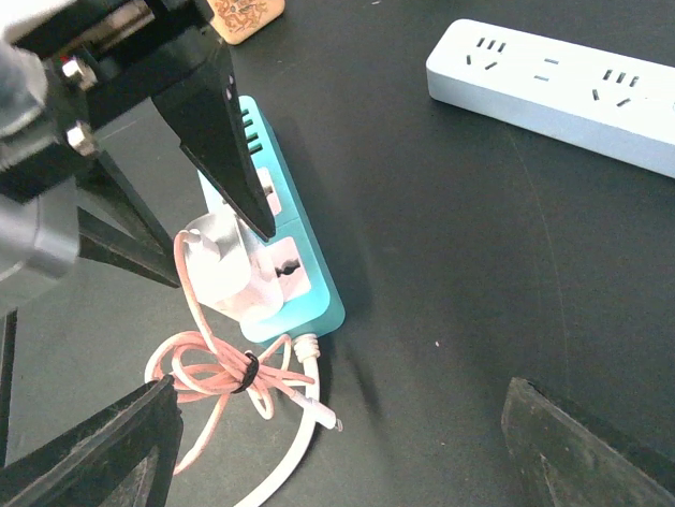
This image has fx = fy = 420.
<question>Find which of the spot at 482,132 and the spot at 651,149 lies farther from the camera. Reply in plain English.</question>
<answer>When the spot at 482,132 and the spot at 651,149 are compared by camera distance, the farther is the spot at 482,132.</answer>
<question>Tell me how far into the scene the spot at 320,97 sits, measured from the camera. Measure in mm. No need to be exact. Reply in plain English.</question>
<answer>From the lens, the spot at 320,97 is about 295 mm away.</answer>
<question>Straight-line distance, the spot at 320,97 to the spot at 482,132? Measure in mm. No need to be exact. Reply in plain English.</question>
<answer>Going straight from the spot at 320,97 to the spot at 482,132 covers 113 mm.</answer>
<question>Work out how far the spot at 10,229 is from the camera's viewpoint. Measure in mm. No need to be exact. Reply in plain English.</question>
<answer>As far as I can tell, the spot at 10,229 is 70 mm from the camera.</answer>
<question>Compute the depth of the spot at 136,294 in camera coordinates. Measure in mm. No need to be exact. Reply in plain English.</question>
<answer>In this image, the depth of the spot at 136,294 is roughly 269 mm.</answer>
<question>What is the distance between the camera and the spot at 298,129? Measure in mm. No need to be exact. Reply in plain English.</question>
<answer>Looking through the camera, the spot at 298,129 is about 288 mm away.</answer>
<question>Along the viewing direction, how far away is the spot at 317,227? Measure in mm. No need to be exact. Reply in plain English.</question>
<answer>Seen from the camera, the spot at 317,227 lies at a depth of 256 mm.</answer>
